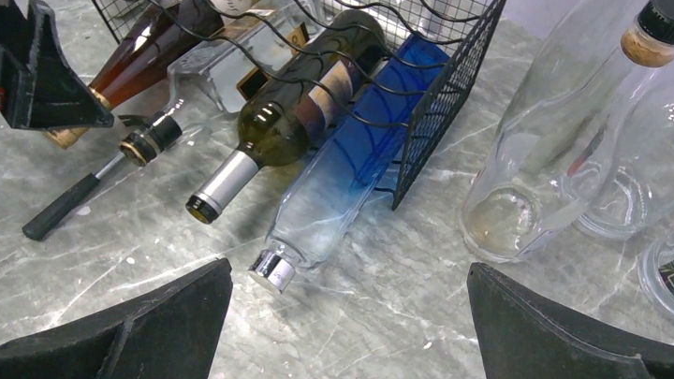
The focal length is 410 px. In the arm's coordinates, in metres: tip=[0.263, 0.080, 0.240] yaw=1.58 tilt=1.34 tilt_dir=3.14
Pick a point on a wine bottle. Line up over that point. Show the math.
Wine bottle: at (287, 114)
Where the gripper would land: (341, 361)
Error right in the image ≈ -0.057 m
Error up in the image ≈ 0.211 m
Image right, in the arm's axes = (cos(yaw), sin(yaw)) = (cos(1.58), sin(1.58)) = (-0.009, 1.000)
Image up, in the arm's axes = (-sin(yaw), cos(yaw)) = (-1.000, -0.009)
Move = error right × image right + error up × image up = -0.057 × (-0.009, 1.000) + 0.211 × (-1.000, -0.009) = (-0.210, -0.059) m
Goal = tip + move = (0.263, 0.080) + (-0.210, -0.059) = (0.053, 0.021) m
Distance to move = √((-0.210)² + (-0.059)²) = 0.218 m
Lined up already (within 0.02 m)? 0.218 ≥ 0.02, so no
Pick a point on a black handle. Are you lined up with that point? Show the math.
Black handle: at (48, 218)
Where the gripper would land: (341, 361)
Error right in the image ≈ -0.289 m
Error up in the image ≈ 0.127 m
Image right, in the arm's axes = (cos(yaw), sin(yaw)) = (cos(1.58), sin(1.58)) = (-0.009, 1.000)
Image up, in the arm's axes = (-sin(yaw), cos(yaw)) = (-1.000, -0.009)
Move = error right × image right + error up × image up = -0.289 × (-0.009, 1.000) + 0.127 × (-1.000, -0.009) = (-0.124, -0.290) m
Goal = tip + move = (0.263, 0.080) + (-0.124, -0.290) = (0.139, -0.210) m
Distance to move = √((-0.124)² + (-0.290)²) = 0.315 m
Lined up (within 0.02 m)? 0.315 ≥ 0.02, so no
